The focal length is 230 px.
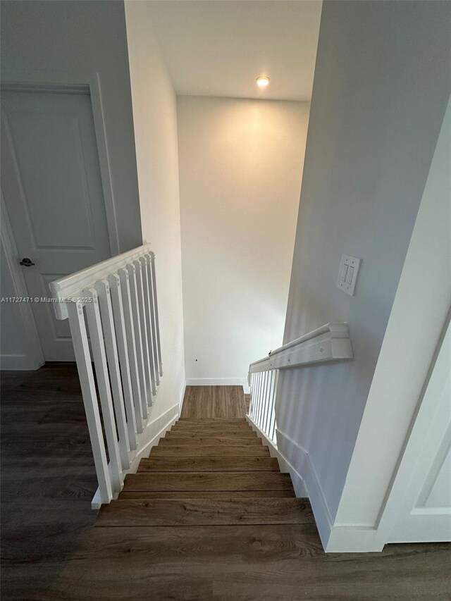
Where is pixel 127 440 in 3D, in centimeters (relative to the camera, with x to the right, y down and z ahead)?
(-49, 70, 117)

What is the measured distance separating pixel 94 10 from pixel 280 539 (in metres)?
2.58

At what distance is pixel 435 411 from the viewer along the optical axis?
2.31 feet

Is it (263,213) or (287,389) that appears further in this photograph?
(263,213)

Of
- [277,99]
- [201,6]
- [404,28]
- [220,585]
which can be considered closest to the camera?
[404,28]

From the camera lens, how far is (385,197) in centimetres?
66

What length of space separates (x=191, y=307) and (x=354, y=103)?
2.89m

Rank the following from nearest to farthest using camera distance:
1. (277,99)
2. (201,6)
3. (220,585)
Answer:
(220,585), (201,6), (277,99)

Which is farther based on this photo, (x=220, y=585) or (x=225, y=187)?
(x=225, y=187)

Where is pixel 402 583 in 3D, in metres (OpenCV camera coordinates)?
(0.63, 1.00, 0.82)

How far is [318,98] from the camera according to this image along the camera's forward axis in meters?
1.17

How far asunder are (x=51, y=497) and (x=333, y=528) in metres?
1.21

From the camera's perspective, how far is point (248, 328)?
3.56 m

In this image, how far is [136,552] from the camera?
840 mm

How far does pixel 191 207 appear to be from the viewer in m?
2.95

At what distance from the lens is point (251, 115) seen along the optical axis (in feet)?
8.61

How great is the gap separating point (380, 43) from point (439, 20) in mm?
244

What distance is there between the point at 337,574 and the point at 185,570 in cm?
54

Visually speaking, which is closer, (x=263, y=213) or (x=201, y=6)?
(x=201, y=6)

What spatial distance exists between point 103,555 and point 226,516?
461 millimetres

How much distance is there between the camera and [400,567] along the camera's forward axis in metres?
0.86

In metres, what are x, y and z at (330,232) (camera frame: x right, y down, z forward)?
(0.46, -0.30, 1.02)

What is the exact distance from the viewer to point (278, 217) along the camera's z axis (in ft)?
9.96
